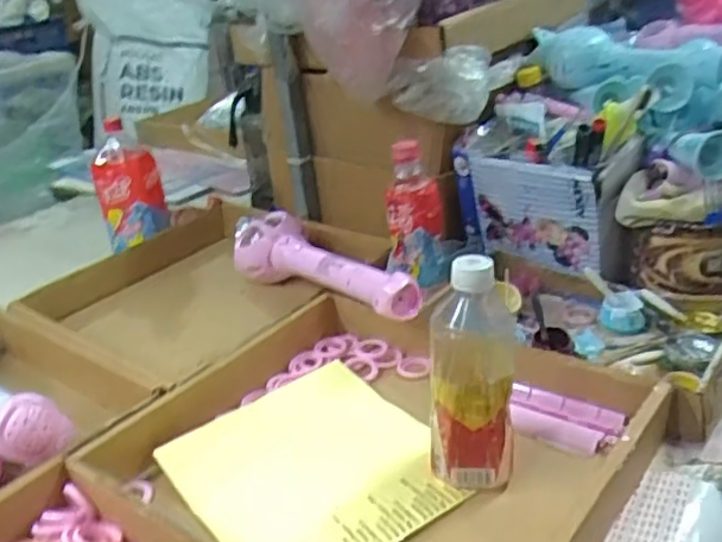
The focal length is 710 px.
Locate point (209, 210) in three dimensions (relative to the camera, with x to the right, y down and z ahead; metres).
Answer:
(-0.229, -0.091, 1.067)

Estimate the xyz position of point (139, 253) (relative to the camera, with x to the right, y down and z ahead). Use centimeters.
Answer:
(-30.6, -2.4, 96.9)

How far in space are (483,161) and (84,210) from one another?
77.6 cm

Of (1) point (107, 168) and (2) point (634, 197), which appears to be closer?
(2) point (634, 197)

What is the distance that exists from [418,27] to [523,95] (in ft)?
0.606

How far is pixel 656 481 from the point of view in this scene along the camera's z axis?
0.570 m

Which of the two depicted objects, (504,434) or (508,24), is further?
(508,24)

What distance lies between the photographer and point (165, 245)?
99.7 cm

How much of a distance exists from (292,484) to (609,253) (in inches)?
17.05

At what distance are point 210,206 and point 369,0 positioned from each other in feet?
1.468

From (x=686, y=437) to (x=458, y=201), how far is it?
1.272ft

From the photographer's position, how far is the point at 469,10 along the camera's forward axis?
0.848 meters

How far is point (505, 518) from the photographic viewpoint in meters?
0.539

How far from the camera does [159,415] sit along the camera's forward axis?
2.120 ft

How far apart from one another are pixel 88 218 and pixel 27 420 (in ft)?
2.487

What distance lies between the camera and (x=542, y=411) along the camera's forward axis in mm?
654

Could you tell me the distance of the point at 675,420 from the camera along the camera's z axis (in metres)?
0.630

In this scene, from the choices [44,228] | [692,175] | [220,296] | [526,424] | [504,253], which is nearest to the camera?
[526,424]

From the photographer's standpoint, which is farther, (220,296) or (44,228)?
(44,228)

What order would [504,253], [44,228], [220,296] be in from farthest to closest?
1. [44,228]
2. [220,296]
3. [504,253]

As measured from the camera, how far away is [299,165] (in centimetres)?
97.5

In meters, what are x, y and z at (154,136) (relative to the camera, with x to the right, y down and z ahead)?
(-0.483, -0.316, 1.646)

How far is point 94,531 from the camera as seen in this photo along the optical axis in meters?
0.556
